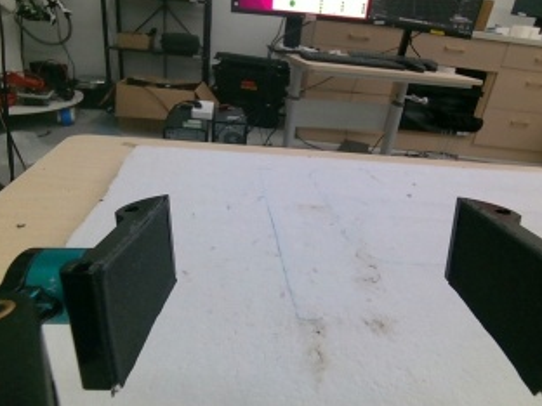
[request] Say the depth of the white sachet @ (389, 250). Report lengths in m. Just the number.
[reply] not visible
[request] Locate the white foam mat with one point.
[reply] (358, 221)
